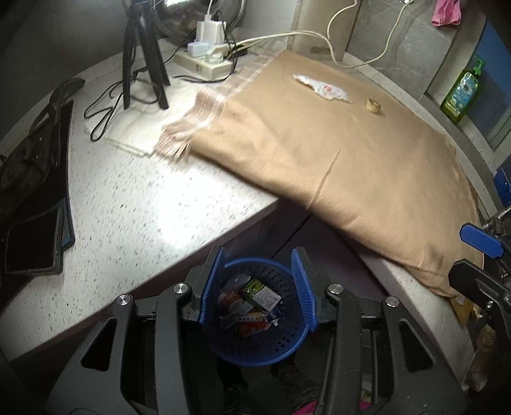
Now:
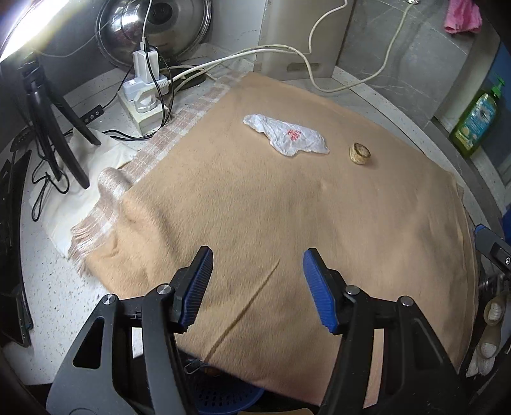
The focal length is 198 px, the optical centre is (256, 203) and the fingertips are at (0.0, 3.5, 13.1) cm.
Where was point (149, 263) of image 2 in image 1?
[255, 138]
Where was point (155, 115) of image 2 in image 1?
[225, 66]
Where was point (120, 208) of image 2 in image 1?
[223, 108]
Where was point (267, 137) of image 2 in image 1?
[312, 87]
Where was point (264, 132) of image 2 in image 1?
[309, 84]
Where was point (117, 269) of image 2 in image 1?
[228, 140]
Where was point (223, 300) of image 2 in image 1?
[313, 163]
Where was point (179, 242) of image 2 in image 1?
[275, 129]
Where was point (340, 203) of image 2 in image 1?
[367, 129]
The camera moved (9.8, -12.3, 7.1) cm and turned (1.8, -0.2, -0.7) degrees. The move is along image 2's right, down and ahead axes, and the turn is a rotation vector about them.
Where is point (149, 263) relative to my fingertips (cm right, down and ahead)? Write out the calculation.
Match in image 1: (255, 138)
Lens distortion: too large to triangulate
Estimated depth ~ 15.5 cm
Right of the camera ~ -9.8 cm
Down from the camera ~ 5.4 cm
Offset = (right, down, depth) - fingertips = (-9.8, 5.4, 15.5) - (0.0, 3.5, 13.1) = (-9.8, 1.9, 2.4) cm
Would the fingertips close on that exact spot? no
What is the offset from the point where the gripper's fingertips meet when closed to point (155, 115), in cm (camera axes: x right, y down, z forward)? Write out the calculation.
Match in image 1: (225, 66)
Lens distortion: too large to triangulate
Estimated depth ~ 25.4 cm
Right of the camera ~ -15.6 cm
Down from the camera ~ -13.5 cm
Offset = (right, down, depth) - fingertips = (-15.6, -13.5, 25.4) - (0.0, 3.5, 13.1) = (-15.6, -17.0, 12.3) cm
Would the fingertips close on that exact spot? no
